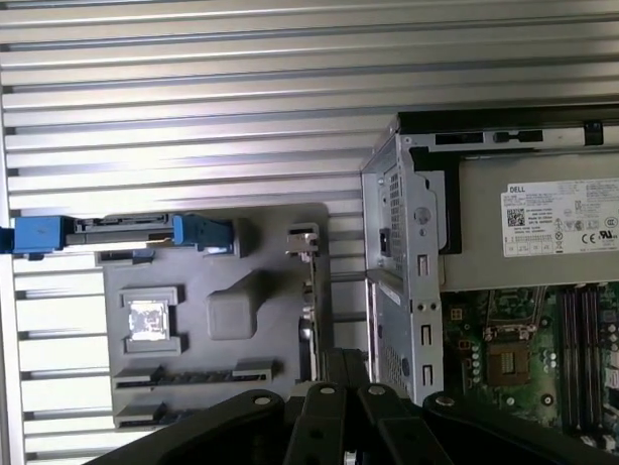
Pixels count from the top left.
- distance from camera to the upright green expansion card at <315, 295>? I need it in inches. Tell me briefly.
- Roughly 11.9 inches.
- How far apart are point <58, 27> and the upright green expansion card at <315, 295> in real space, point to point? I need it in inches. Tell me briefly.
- Best guess: 14.1 inches.
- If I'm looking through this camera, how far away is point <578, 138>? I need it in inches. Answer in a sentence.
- It's 8.6 inches away.
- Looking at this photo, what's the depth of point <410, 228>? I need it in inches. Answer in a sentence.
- I'd say 8.4 inches.
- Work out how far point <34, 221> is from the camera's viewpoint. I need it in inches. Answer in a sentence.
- That's 9.0 inches.
